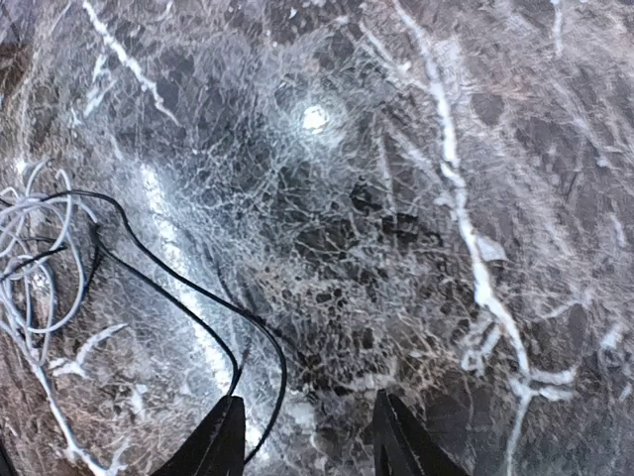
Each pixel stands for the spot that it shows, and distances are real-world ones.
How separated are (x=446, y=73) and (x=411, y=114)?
27mm

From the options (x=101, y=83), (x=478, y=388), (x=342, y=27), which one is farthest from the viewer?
(x=101, y=83)

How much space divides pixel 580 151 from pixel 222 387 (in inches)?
7.26

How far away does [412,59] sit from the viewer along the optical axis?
0.424 ft

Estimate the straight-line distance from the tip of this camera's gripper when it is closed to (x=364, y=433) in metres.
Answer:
0.040

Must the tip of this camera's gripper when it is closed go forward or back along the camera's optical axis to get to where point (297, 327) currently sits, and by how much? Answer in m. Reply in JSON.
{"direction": "forward", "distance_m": 0.032}

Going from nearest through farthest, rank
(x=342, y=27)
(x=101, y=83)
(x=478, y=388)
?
(x=478, y=388)
(x=342, y=27)
(x=101, y=83)

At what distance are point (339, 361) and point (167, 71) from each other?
159mm

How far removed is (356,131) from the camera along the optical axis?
13.0cm

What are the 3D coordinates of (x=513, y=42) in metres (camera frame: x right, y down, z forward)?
(0.097, -0.093, 0.122)

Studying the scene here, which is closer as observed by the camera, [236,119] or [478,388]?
[478,388]

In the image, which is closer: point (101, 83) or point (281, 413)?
point (281, 413)

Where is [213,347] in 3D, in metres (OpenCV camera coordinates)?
(-0.039, 0.045, 0.131)

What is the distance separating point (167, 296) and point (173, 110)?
0.087 meters

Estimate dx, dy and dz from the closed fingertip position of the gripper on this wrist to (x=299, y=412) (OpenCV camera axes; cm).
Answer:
(-0.4, 1.6, 2.9)

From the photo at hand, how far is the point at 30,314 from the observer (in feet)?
0.501

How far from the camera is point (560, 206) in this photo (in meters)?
0.112

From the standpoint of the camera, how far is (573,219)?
0.111 m

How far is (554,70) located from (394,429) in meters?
0.165

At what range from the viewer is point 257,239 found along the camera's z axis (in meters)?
0.132

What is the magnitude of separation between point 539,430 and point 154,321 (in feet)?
0.571

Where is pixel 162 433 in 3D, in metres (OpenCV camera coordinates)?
(-0.068, 0.091, 0.131)

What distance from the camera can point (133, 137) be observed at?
0.490ft

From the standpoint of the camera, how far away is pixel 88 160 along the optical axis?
15.4 centimetres

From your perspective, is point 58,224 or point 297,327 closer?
point 297,327

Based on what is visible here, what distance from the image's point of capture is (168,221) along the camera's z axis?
14.0 centimetres

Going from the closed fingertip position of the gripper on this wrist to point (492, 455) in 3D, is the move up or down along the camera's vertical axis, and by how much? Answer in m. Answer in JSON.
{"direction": "down", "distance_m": 0.037}
